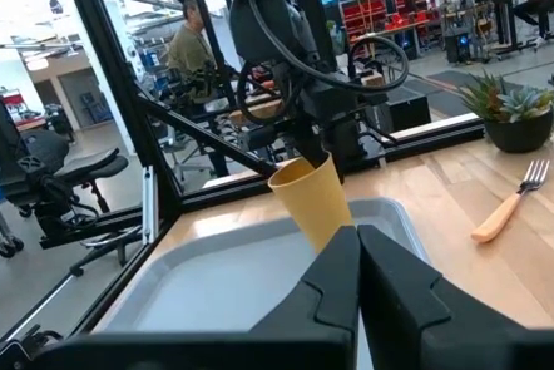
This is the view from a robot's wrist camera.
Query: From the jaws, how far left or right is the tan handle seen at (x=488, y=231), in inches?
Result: Right by 6.7 inches
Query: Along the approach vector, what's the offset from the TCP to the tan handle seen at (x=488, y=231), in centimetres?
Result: 30.5 centimetres
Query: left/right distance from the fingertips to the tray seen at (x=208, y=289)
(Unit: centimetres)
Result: Left by 15.6 centimetres
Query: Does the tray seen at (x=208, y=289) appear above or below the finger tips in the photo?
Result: Below
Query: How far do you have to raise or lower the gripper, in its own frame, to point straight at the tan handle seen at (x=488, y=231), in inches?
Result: Down by 6.3 inches
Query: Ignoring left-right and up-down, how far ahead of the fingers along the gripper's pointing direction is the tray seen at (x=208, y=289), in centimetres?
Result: 33.2 centimetres
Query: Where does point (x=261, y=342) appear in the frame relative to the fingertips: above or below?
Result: Below
